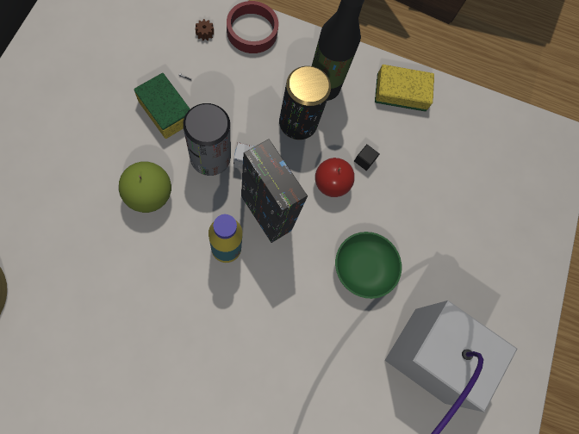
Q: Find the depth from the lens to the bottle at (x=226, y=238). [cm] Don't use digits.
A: Sixty-two centimetres.
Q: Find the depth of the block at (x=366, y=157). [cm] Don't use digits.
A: Seventy-eight centimetres.
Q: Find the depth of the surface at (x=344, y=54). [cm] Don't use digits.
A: Seventy-one centimetres.
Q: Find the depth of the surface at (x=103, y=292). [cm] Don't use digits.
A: Seventy centimetres.
